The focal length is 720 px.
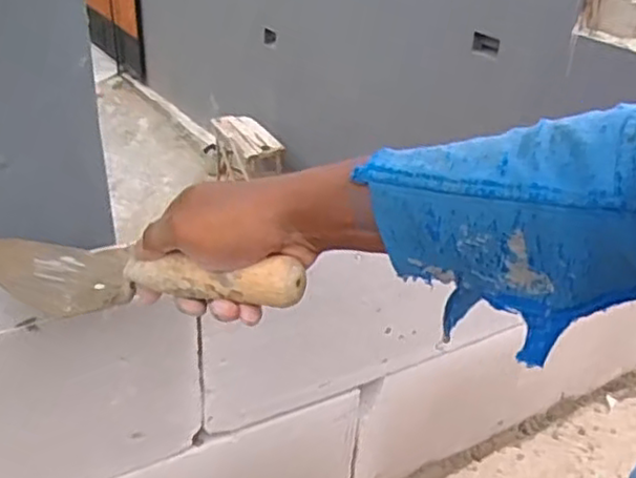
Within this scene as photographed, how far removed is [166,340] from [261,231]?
24.3cm

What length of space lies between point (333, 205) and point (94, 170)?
358 mm

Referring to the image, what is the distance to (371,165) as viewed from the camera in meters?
0.440

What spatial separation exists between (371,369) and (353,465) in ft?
0.510

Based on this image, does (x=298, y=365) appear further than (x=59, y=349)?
Yes

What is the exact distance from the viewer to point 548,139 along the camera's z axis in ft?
1.361

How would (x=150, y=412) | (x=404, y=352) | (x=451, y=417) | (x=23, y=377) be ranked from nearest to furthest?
(x=23, y=377)
(x=150, y=412)
(x=404, y=352)
(x=451, y=417)

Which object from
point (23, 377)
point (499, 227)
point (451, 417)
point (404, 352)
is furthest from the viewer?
point (451, 417)

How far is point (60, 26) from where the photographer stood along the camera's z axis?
670 mm

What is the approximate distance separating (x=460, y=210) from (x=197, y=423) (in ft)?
1.346

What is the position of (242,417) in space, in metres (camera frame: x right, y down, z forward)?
(-0.079, 0.188, 0.746)

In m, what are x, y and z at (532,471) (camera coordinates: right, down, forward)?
(0.306, 0.331, 1.004)

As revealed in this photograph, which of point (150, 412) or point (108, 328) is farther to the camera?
point (150, 412)

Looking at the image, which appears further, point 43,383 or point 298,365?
point 298,365

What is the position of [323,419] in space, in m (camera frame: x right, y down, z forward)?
(0.007, 0.210, 0.823)

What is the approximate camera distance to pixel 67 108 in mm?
704

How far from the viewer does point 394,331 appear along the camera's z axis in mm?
818

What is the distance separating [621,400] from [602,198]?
88.5cm

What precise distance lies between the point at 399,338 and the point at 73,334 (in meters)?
0.378

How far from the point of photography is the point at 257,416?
756 mm

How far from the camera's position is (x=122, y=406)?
66.1 centimetres

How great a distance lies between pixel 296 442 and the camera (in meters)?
0.821

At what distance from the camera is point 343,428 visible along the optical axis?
2.791ft
